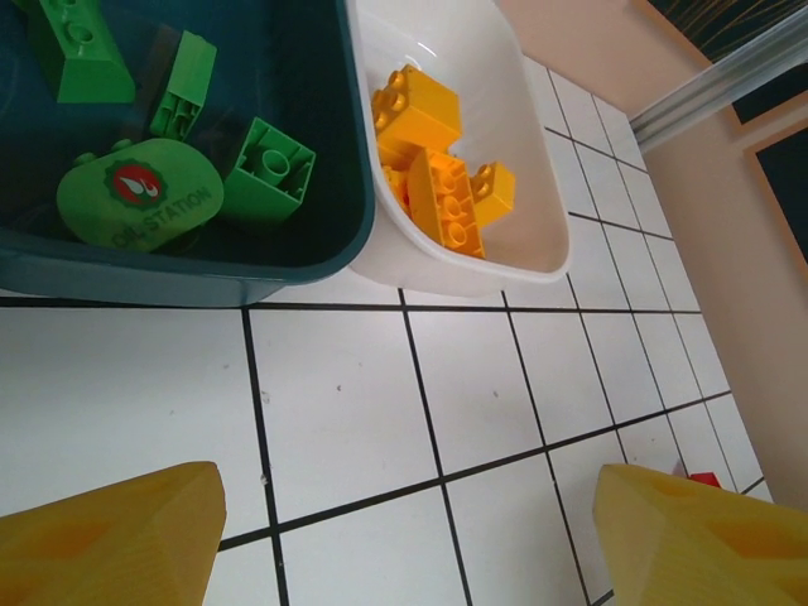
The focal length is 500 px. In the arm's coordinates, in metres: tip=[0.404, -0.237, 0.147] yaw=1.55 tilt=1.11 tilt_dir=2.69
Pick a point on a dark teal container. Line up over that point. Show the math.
Dark teal container: pixel (284, 70)
Going straight down, the gripper lands at: (177, 527)
Error right in the picture ≈ 0.002 m
Error up in the picture ≈ 0.235 m
Picture right, in the arm's axes = (cos(yaw), sin(yaw)) = (cos(1.55), sin(1.55)) = (0.021, 1.000)
Picture up, in the arm's axes = (-sin(yaw), cos(yaw)) = (-1.000, 0.021)
Move = error right × picture right + error up × picture up = 0.002 × (0.021, 1.000) + 0.235 × (-1.000, 0.021) = (-0.235, 0.007) m
Goal = tip + move = (0.404, -0.237) + (-0.235, 0.007) = (0.169, -0.230) m
Distance to move = √((-0.235)² + 0.007²) = 0.235 m
Lined up to begin with (within 0.02 m)? 0.235 ≥ 0.02, so no
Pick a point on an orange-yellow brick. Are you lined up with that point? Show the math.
Orange-yellow brick: pixel (438, 188)
Going straight down, the gripper lands at: (177, 527)
Error right in the picture ≈ 0.085 m
Error up in the picture ≈ 0.171 m
Picture right, in the arm's axes = (cos(yaw), sin(yaw)) = (cos(1.55), sin(1.55)) = (0.021, 1.000)
Picture up, in the arm's axes = (-sin(yaw), cos(yaw)) = (-1.000, 0.021)
Move = error right × picture right + error up × picture up = 0.085 × (0.021, 1.000) + 0.171 × (-1.000, 0.021) = (-0.169, 0.089) m
Goal = tip + move = (0.404, -0.237) + (-0.169, 0.089) = (0.235, -0.148) m
Distance to move = √((-0.169)² + 0.089²) = 0.191 m
Lined up (within 0.02 m)? 0.191 ≥ 0.02, so no
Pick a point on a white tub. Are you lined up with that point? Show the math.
White tub: pixel (461, 41)
Going straight down, the gripper lands at: (177, 527)
Error right in the picture ≈ 0.130 m
Error up in the picture ≈ 0.355 m
Picture right, in the arm's axes = (cos(yaw), sin(yaw)) = (cos(1.55), sin(1.55)) = (0.021, 1.000)
Picture up, in the arm's axes = (-sin(yaw), cos(yaw)) = (-1.000, 0.021)
Move = error right × picture right + error up × picture up = 0.130 × (0.021, 1.000) + 0.355 × (-1.000, 0.021) = (-0.352, 0.137) m
Goal = tip + move = (0.404, -0.237) + (-0.352, 0.137) = (0.052, -0.100) m
Distance to move = √((-0.352)² + 0.137²) = 0.378 m
Lined up (within 0.02 m)? 0.378 ≥ 0.02, so no
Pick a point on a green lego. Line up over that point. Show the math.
Green lego: pixel (181, 106)
Going straight down, the gripper lands at: (177, 527)
Error right in the picture ≈ -0.043 m
Error up in the picture ≈ 0.169 m
Picture right, in the arm's axes = (cos(yaw), sin(yaw)) = (cos(1.55), sin(1.55)) = (0.021, 1.000)
Picture up, in the arm's axes = (-sin(yaw), cos(yaw)) = (-1.000, 0.021)
Move = error right × picture right + error up × picture up = -0.043 × (0.021, 1.000) + 0.169 × (-1.000, 0.021) = (-0.170, -0.039) m
Goal = tip + move = (0.404, -0.237) + (-0.170, -0.039) = (0.234, -0.276) m
Distance to move = √((-0.170)² + (-0.039)²) = 0.174 m
Lined up to begin with (within 0.02 m)? 0.174 ≥ 0.02, so no
